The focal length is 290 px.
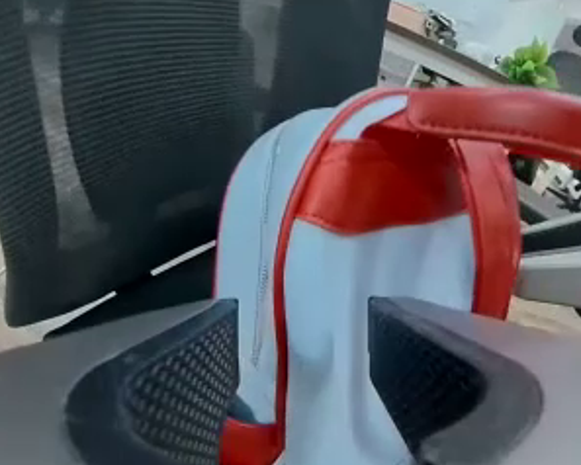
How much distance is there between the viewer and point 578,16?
2603mm

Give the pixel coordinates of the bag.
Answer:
(331, 241)

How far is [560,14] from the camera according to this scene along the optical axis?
2730 millimetres

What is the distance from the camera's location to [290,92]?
299mm

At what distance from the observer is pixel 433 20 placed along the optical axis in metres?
0.88

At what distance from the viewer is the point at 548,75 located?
546 mm

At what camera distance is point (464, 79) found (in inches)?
25.44
